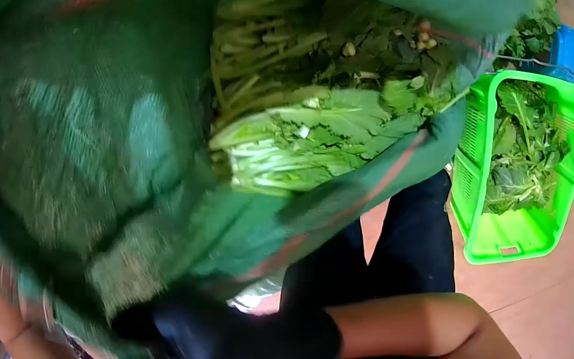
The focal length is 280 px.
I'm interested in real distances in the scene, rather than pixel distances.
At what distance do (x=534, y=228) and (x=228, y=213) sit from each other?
49.47 inches

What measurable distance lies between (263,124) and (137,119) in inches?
10.21

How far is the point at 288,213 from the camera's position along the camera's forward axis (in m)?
0.28

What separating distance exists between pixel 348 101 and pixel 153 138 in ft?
1.15

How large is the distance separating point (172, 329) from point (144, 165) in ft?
0.47

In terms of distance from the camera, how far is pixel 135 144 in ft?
0.70

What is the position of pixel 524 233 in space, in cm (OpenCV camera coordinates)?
(103.2, 20.9, 86.0)

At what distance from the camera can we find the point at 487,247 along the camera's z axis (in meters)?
0.88

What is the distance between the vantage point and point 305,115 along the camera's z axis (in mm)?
465

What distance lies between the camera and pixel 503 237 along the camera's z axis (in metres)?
0.89

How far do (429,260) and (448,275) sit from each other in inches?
2.31

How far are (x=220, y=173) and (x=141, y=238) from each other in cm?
29.6

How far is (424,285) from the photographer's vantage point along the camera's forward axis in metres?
0.46

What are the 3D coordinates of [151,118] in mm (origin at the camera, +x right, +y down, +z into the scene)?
(-120, -56, 222)

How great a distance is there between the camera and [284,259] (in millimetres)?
291

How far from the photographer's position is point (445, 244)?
22.21 inches

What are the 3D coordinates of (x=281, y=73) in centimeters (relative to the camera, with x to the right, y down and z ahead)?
(-1.1, -17.6, 43.7)

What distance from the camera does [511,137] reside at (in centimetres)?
73.8
